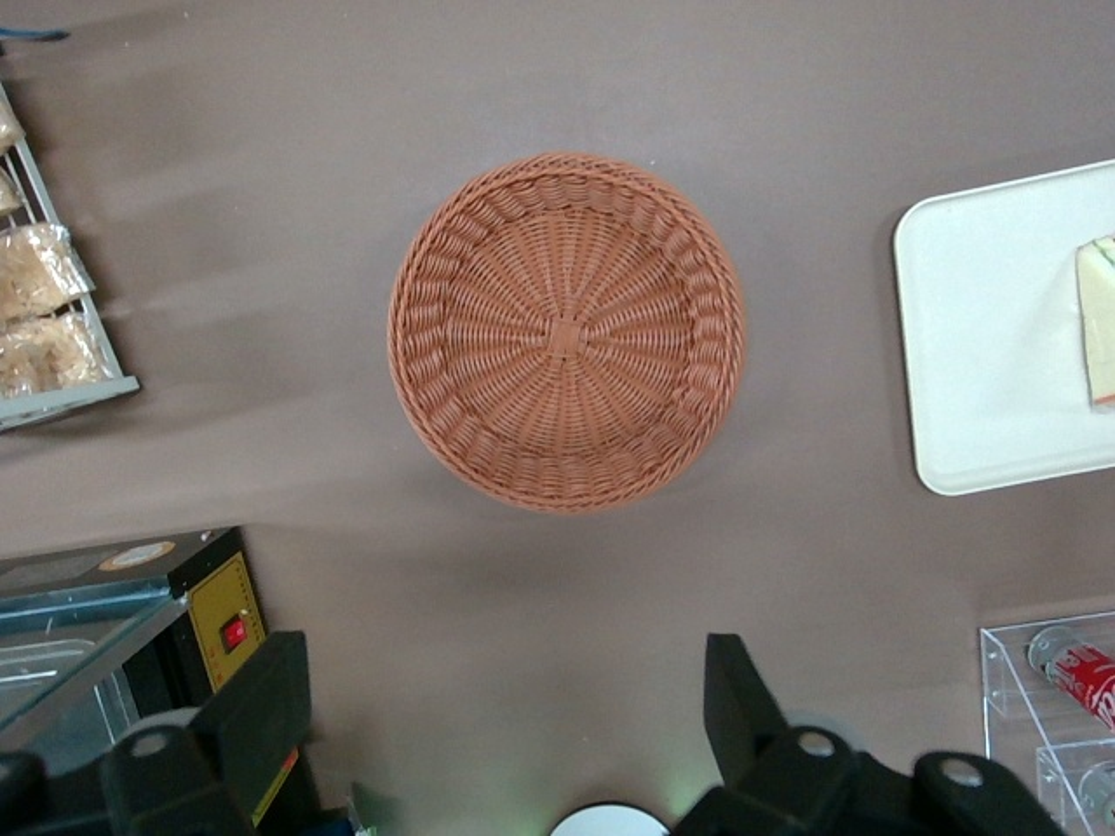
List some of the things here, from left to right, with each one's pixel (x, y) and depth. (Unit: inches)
- bread in plastic bag: [37, 356], 22.6 in
- bread in plastic bag: [40, 272], 22.3 in
- gray metal rack: [72, 399], 22.1 in
- black and yellow machine: [98, 643], 19.0 in
- white round object: [140, 554], 24.1 in
- brown wicker basket: [567, 331], 23.4 in
- white rectangular tray: [999, 392], 23.8 in
- clear acrylic organizer: [1033, 728], 26.5 in

